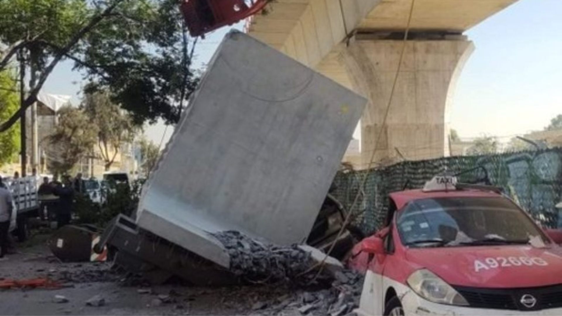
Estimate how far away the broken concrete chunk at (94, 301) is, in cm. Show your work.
Edge pixels: (85, 301), (105, 301)
Real size ≈ 27.6 cm
Apparent size = 105 - 85 = 20 px
Focal length ≈ 700 px
Depth = focal length * real size / apparent size = 700 * 27.6 / 20 = 966.0 cm
